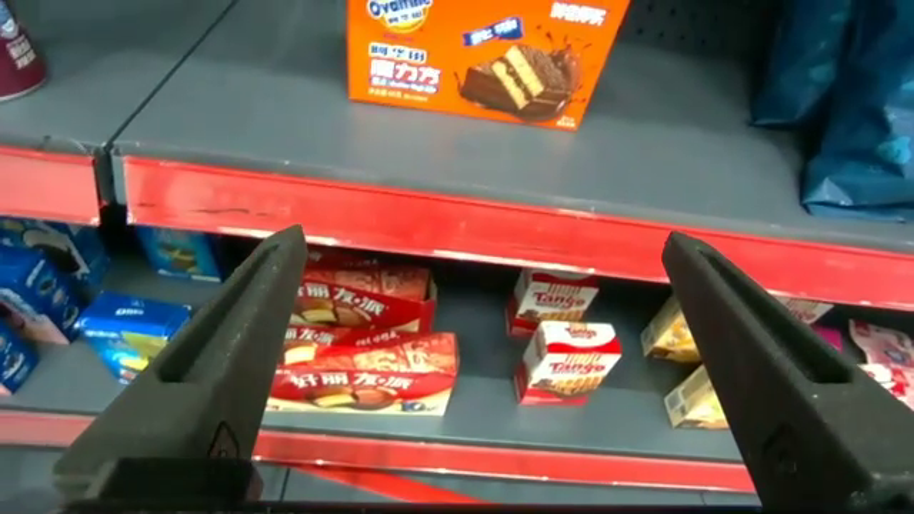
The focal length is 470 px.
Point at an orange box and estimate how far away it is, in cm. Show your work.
Position in the image: (486, 57)
Edge pixels: (347, 65), (604, 65)
Size in the image = 604 − 347 = 257 px
Physical size ≈ 18.1 cm
Distance = focal length × physical size ÷ size in the image = 470 × 18.1 ÷ 257 = 33.1 cm
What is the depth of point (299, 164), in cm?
28.9
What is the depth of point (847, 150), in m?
0.34
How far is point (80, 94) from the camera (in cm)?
30.8
